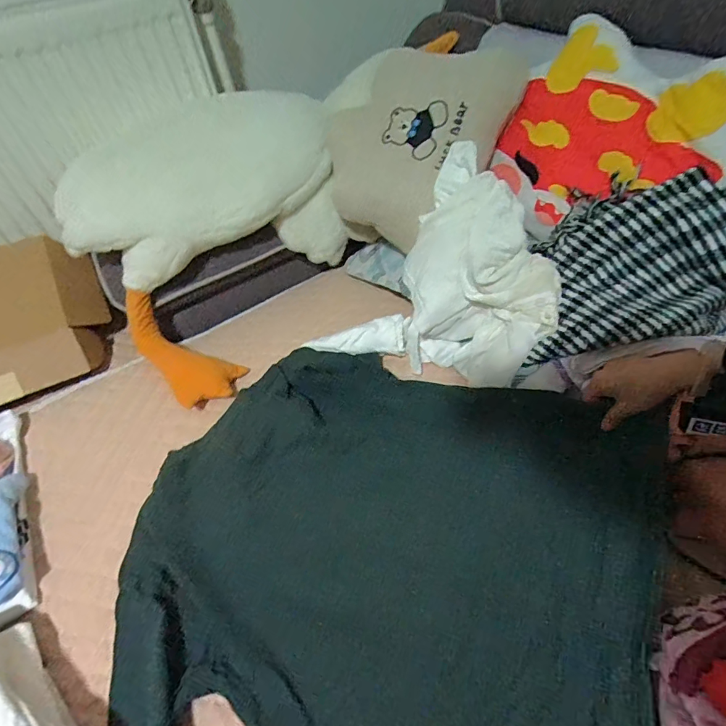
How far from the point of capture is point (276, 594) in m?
0.511

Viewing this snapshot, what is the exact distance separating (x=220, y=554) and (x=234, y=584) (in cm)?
4.3

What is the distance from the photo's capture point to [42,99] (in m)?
0.779

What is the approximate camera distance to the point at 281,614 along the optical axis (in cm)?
49.3

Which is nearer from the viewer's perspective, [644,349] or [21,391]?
[644,349]

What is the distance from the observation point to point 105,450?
65.4 cm

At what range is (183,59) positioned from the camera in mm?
845

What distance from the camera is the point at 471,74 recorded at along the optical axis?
0.679 m

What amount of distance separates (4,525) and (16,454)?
153 millimetres

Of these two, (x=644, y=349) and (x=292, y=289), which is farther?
(x=292, y=289)

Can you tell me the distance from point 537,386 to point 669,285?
20.8cm

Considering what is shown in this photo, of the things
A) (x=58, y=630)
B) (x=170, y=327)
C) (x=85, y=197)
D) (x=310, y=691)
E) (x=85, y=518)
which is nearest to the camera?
(x=310, y=691)

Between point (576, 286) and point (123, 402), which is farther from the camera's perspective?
point (123, 402)

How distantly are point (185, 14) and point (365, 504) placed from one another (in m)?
0.930

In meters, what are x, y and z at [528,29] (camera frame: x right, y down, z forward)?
(0.332, -0.670, 0.851)

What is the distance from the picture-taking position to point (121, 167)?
0.699 meters

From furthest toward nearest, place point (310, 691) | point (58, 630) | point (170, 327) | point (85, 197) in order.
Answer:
point (170, 327) → point (85, 197) → point (58, 630) → point (310, 691)

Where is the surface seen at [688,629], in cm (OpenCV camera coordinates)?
(29.5, 24.1, 38.4)

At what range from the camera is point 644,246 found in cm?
55.0

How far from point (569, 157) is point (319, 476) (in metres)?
0.610

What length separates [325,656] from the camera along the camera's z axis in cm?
45.6

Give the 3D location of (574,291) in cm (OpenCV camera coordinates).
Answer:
(28.7, -9.7, 57.6)

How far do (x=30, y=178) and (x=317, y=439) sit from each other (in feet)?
2.551
